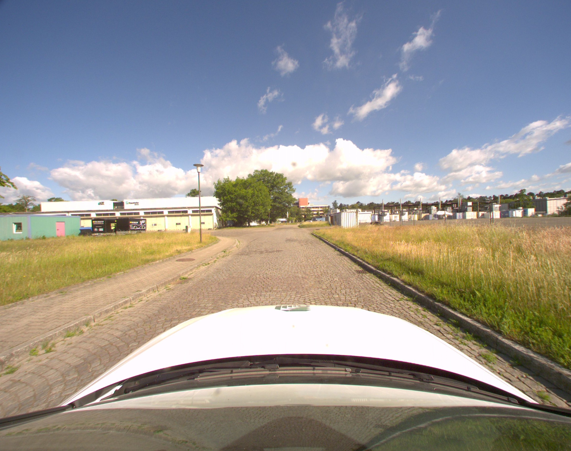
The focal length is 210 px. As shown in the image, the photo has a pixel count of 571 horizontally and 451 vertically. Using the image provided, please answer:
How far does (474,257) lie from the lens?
5194 mm

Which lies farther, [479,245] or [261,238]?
[261,238]

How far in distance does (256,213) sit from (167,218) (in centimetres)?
2192

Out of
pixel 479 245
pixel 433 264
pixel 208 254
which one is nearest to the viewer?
pixel 433 264

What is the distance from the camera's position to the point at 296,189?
220 feet

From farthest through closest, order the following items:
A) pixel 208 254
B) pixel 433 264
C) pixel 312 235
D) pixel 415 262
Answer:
1. pixel 312 235
2. pixel 208 254
3. pixel 415 262
4. pixel 433 264

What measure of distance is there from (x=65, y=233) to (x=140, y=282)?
109ft

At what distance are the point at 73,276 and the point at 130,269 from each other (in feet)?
5.21

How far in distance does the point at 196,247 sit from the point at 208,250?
84 cm

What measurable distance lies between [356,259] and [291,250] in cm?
382

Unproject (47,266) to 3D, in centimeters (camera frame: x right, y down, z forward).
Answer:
(-651, 111, 574)

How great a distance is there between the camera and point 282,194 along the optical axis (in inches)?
2528

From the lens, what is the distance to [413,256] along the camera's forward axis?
19.8 ft

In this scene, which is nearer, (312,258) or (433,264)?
(433,264)

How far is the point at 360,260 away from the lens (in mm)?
7814

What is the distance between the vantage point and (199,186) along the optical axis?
560 inches

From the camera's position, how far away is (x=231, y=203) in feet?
166

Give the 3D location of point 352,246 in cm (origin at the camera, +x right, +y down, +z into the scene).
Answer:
(308, 107, 1040)

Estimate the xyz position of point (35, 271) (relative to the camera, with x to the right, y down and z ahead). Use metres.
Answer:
(-6.48, 1.19, 5.45)

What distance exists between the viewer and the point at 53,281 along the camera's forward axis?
505 centimetres

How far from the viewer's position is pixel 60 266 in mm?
5963

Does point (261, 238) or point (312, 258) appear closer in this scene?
point (312, 258)

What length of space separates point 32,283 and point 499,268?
9984 millimetres
